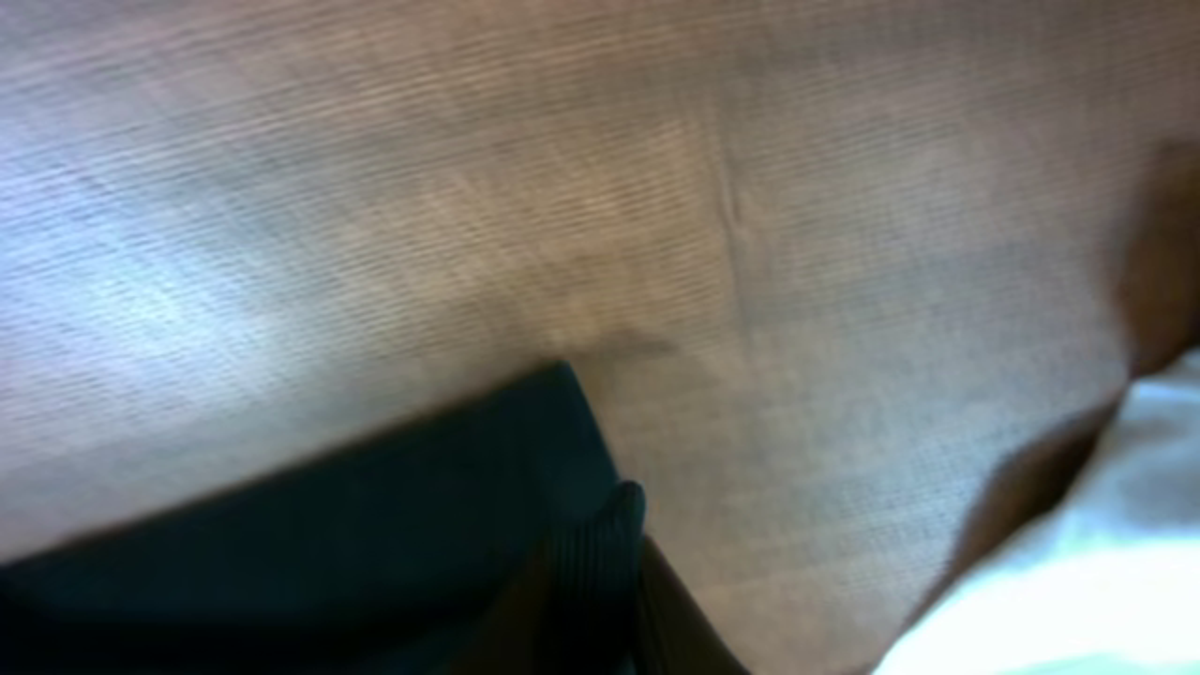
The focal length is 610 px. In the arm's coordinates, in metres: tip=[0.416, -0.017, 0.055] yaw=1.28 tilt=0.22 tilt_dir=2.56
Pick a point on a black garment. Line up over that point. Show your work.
Black garment: pixel (439, 554)
Where the gripper would land: (593, 558)
Error right in the picture ≈ -0.039 m
Error up in the picture ≈ -0.041 m
Picture right, in the arm's axes = (cos(yaw), sin(yaw)) = (cos(1.28), sin(1.28)) = (0.287, 0.958)
Picture up, in the arm's axes = (-sin(yaw), cos(yaw)) = (-0.958, 0.287)
Move = error right * picture right + error up * picture up = -0.039 * (0.287, 0.958) + (-0.041) * (-0.958, 0.287) = (0.028, -0.049) m
Goal = tip + move = (0.416, -0.017) + (0.028, -0.049) = (0.444, -0.066) m
Length of the move = sqrt(0.028^2 + (-0.049)^2) = 0.056 m
Lined up before moving (within 0.02 m)? 0.056 >= 0.02, so no
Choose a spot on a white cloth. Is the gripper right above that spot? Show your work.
White cloth: pixel (1077, 602)
Where the gripper would land: (593, 558)
Error right in the picture ≈ 0.129 m
Error up in the picture ≈ -0.047 m
Picture right, in the arm's axes = (cos(yaw), sin(yaw)) = (cos(1.28), sin(1.28)) = (0.287, 0.958)
Picture up, in the arm's axes = (-sin(yaw), cos(yaw)) = (-0.958, 0.287)
Move = error right * picture right + error up * picture up = 0.129 * (0.287, 0.958) + (-0.047) * (-0.958, 0.287) = (0.082, 0.110) m
Goal = tip + move = (0.416, -0.017) + (0.082, 0.110) = (0.498, 0.093) m
Length of the move = sqrt(0.082^2 + 0.110^2) = 0.137 m
Lined up (within 0.02 m)? 0.137 >= 0.02, so no
